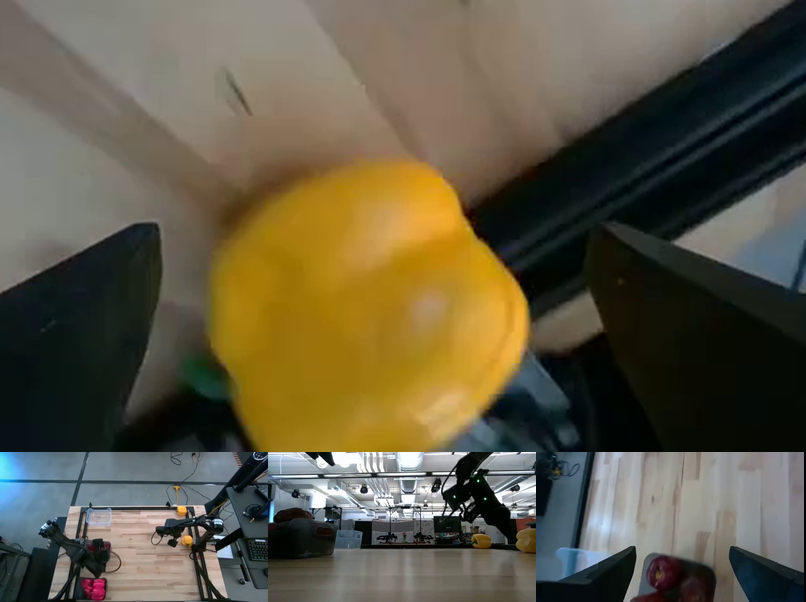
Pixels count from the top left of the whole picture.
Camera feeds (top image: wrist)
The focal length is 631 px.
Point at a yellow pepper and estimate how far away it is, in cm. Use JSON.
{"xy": [364, 319], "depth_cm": 14.8}
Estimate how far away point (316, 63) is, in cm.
15.9
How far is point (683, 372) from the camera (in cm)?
8.4
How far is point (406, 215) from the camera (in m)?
0.161
